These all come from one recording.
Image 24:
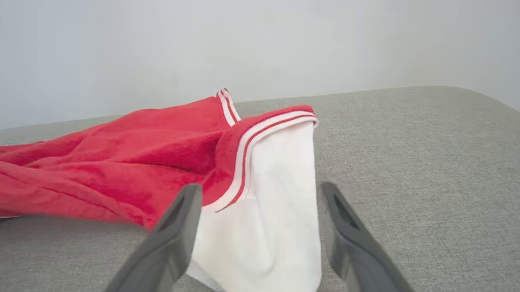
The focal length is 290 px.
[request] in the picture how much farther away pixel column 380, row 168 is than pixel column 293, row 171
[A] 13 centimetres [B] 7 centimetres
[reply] B
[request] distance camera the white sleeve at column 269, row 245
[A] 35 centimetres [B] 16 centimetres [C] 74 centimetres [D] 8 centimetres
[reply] B
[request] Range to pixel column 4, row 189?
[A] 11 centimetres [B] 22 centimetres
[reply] B
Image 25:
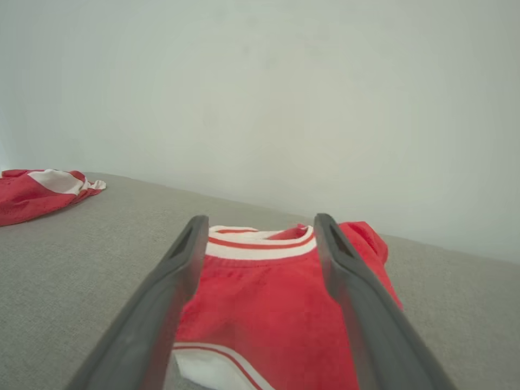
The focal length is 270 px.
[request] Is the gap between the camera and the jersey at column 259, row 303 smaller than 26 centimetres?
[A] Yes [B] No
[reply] A
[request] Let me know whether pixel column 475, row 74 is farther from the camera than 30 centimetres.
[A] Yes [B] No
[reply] A
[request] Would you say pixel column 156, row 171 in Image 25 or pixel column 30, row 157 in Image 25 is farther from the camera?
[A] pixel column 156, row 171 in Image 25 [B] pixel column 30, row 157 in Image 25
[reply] B
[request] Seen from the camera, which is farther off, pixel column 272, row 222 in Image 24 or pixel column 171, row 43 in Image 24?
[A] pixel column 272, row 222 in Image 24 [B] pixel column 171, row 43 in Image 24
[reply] B
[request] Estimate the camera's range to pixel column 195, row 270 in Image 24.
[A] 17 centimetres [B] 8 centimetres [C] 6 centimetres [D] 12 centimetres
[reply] A
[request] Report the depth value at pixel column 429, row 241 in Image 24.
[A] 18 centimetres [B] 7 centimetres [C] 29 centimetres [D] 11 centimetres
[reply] A
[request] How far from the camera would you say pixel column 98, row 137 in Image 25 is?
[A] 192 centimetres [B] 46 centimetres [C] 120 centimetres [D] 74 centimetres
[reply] D
